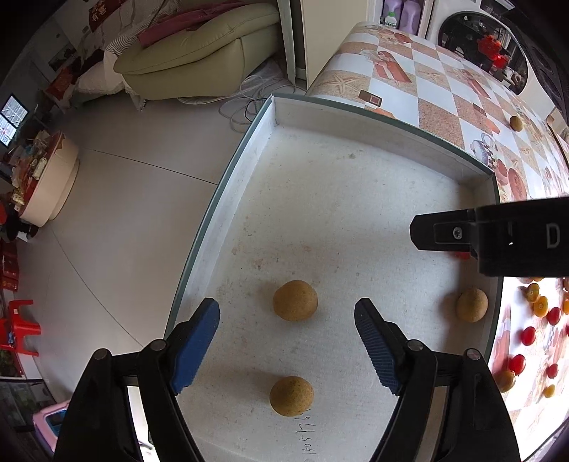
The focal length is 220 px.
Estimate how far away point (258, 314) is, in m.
0.139
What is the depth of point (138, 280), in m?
0.779
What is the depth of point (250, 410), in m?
0.120
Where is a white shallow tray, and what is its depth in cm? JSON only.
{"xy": [323, 188], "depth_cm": 16.0}
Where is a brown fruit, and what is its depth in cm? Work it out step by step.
Position in the image: (295, 300)
Edge pixels: (272, 300), (317, 300)
Span in the image = 317 − 272 = 45 px
Actual span ≈ 2.6 cm
Distance from the camera = focal length × actual span ÷ span in the image = 220 × 2.6 ÷ 45 = 12.7 cm
